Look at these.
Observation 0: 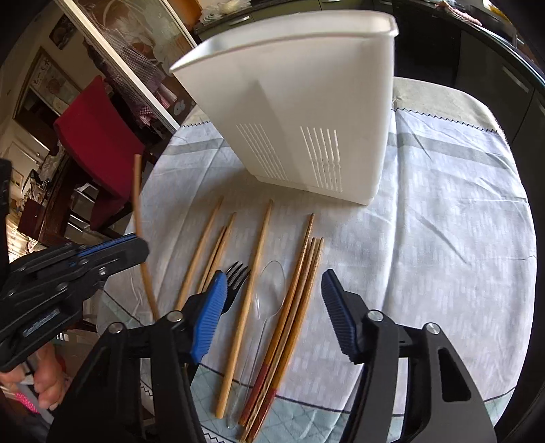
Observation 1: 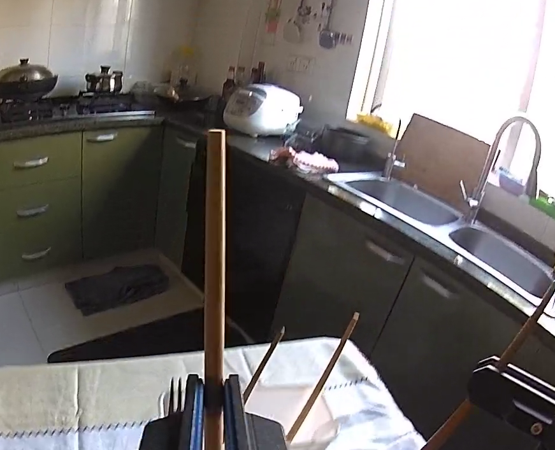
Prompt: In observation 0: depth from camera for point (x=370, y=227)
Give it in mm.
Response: 173 millimetres.

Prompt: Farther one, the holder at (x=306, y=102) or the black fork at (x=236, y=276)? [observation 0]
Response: The black fork.

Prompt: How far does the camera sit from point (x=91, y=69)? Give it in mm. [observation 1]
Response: 1826 millimetres.

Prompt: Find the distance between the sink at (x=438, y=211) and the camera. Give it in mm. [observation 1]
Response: 1260 millimetres.

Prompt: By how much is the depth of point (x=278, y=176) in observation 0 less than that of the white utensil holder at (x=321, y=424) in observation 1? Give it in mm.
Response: 87 millimetres.

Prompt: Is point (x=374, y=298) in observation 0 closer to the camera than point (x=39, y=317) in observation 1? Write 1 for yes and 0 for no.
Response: 1

